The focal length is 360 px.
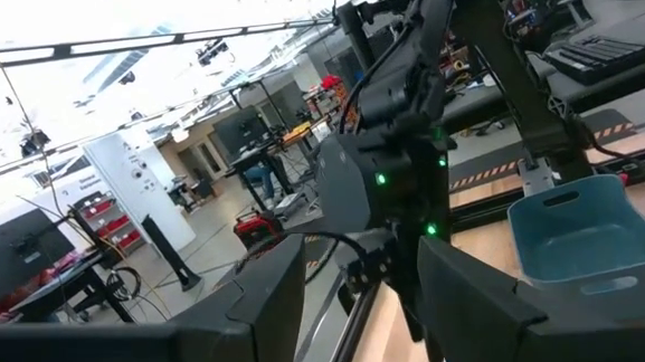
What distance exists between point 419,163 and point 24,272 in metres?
3.152

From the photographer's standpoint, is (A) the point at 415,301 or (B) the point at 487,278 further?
(A) the point at 415,301

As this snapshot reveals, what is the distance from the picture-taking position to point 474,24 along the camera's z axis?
48.4cm

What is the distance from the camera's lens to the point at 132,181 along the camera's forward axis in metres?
5.208

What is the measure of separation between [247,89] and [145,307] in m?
3.548

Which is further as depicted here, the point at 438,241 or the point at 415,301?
the point at 415,301

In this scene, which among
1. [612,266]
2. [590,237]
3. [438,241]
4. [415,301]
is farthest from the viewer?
[590,237]

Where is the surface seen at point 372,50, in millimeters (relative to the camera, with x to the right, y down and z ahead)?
(155, -401, 1116)

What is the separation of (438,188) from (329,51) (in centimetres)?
587.4

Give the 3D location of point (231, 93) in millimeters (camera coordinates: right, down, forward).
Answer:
(-1424, -1382, 5755)

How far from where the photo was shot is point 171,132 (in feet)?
19.164

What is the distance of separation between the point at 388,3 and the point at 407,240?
1027mm

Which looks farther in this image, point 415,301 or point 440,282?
point 415,301

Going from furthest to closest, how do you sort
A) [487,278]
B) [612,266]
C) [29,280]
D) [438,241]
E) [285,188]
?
[285,188] > [29,280] > [612,266] > [438,241] > [487,278]

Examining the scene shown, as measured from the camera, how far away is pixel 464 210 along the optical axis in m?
0.758

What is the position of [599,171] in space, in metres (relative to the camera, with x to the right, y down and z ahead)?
(0.487, -0.017, 0.620)

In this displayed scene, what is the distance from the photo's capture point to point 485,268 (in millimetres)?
79

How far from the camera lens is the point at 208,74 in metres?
5.685

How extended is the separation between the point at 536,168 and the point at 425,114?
57.8 centimetres

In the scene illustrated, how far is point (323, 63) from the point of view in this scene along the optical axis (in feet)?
19.238

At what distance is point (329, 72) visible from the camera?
5880 millimetres

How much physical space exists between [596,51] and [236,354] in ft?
4.335

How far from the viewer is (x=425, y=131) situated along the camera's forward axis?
29.8 cm
